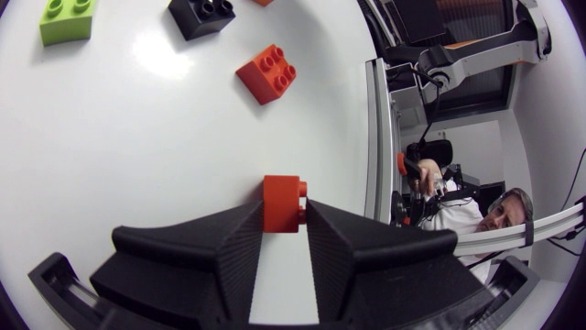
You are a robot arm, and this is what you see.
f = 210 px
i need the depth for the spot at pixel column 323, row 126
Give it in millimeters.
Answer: roughly 210 mm
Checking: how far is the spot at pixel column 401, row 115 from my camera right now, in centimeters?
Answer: roughly 304.5 cm
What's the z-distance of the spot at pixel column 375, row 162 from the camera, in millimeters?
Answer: roughly 286 mm
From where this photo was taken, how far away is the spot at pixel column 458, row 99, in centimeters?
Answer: roughly 267.0 cm
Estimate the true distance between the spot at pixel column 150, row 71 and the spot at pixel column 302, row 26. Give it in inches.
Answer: roughly 7.3 in
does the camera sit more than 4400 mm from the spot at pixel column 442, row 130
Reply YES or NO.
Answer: NO
